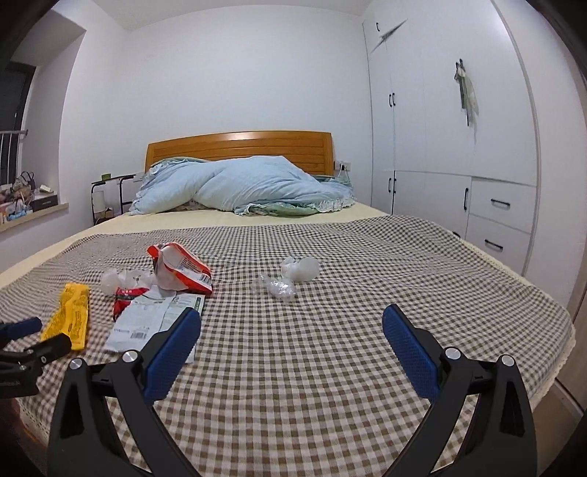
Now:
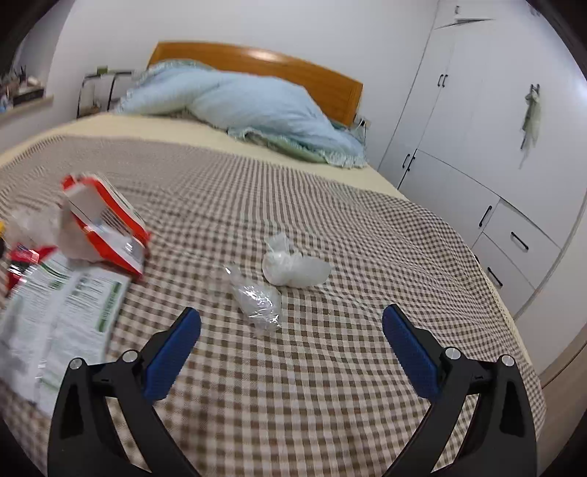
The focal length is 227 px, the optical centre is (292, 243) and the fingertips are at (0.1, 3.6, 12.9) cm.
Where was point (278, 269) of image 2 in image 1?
[289, 271]
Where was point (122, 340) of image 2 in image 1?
[207, 326]
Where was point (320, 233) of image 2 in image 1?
[317, 255]
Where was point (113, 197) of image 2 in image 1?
[187, 252]
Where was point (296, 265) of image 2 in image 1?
[298, 265]
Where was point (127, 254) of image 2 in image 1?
[201, 281]
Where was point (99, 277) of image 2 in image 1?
[185, 296]
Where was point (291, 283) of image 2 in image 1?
[299, 279]
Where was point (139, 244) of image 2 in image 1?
[207, 276]
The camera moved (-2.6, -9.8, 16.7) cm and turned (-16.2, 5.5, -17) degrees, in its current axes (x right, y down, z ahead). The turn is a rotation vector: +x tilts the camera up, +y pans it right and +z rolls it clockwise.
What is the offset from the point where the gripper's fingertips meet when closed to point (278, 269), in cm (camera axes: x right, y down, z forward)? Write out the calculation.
In image 1: (289, 271)
Lens distortion: small
Without the rotation = (289, 271) rotated by (16.2, -5.5, 17) degrees = (269, 202)
Shift in y = 202 - 269 = -67 px
Pixels from centre = 202 - 243 = -41 px
Depth = (focal length · move down - pixels from centre · move ahead) / shift = (227 · (-9.8) - (-41) · 16.7) / (-67) = (-2224.6 - (-684.7)) / (-67) = -1539.9 / (-67) = 23.0 cm
Right of the camera = (x - centre x) · depth / focal length = (278 - 292) · 23.0 / 227 = -1.4 cm
Down from the camera = (y - centre y) · depth / focal length = (269 - 243) · 23.0 / 227 = 2.6 cm
From the fingertips = (right, down, depth) - fingertips = (-1.4, 2.6, 23.0) - (0.1, 3.6, 12.9) = (-1.5, -1.0, 10.1) cm
Between the fingers? no
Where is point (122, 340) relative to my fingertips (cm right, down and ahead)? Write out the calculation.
In image 1: (207, 326)
Lens distortion: too large to triangulate
Estimated depth ≈ 13.5 cm
Right of the camera ≈ -14.0 cm
Down from the camera ≈ 8.1 cm
From the fingertips = (right, down, depth) - fingertips = (-14.0, 8.1, 13.5) - (0.1, 3.6, 12.9) = (-14.1, 4.5, 0.6) cm
Between the fingers? no
